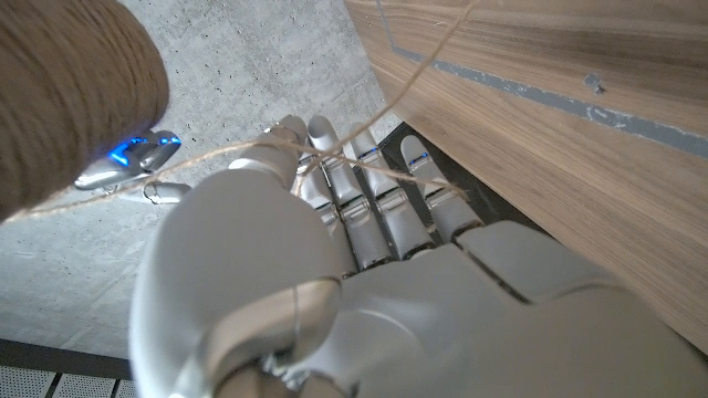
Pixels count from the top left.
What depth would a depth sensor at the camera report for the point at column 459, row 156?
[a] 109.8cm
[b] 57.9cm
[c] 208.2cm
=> b
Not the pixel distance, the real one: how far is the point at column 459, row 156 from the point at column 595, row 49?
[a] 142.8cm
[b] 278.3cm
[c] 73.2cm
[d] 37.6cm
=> d
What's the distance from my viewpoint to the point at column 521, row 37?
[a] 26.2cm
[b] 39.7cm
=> a
